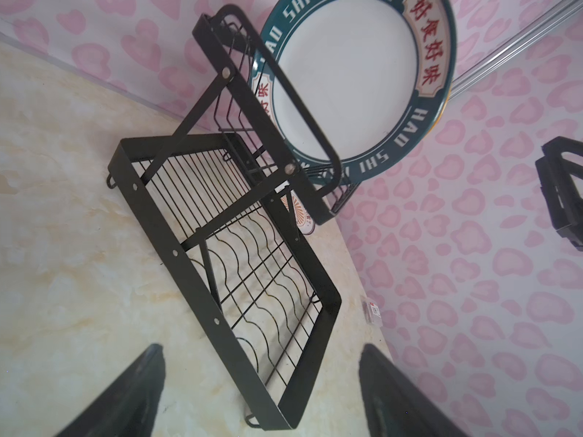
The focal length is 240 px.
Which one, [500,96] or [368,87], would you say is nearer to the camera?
[368,87]

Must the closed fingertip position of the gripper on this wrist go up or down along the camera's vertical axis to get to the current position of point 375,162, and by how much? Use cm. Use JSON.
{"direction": "up", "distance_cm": 10.6}

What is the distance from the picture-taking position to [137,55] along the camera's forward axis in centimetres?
40.2

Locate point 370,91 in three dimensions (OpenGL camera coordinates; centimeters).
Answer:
(8.3, 13.0, -28.0)

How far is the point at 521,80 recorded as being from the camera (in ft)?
2.37

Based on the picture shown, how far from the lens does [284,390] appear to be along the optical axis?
0.38 meters

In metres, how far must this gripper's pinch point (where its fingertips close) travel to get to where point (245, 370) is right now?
0.24

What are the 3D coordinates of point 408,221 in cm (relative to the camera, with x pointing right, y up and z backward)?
(36.5, -1.1, -83.9)

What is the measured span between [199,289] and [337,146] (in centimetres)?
23.6

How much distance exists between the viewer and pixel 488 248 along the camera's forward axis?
2.373 ft

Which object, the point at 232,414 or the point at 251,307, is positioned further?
the point at 251,307

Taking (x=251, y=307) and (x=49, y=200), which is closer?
(x=49, y=200)

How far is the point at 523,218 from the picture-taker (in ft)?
2.28

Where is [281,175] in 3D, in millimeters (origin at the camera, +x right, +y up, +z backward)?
(-11, 35, -214)

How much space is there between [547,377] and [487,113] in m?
0.62

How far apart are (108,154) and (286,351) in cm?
41.4

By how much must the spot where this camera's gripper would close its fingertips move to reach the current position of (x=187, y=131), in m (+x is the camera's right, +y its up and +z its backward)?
(-0.095, 0.135, -0.147)

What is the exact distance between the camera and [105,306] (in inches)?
10.07

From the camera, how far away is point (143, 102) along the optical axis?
0.46 meters

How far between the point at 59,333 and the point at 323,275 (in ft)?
1.45

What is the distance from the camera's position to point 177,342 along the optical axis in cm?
30.2

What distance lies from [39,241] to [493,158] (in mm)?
973

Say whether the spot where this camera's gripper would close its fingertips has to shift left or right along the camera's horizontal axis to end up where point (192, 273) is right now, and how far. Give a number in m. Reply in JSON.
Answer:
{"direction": "left", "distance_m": 0.110}

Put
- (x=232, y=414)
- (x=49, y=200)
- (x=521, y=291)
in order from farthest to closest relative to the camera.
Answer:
(x=521, y=291) > (x=232, y=414) > (x=49, y=200)

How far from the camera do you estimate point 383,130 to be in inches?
10.80

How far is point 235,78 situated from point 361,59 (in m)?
0.15

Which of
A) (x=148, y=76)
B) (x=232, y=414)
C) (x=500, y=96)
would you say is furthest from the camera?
(x=500, y=96)
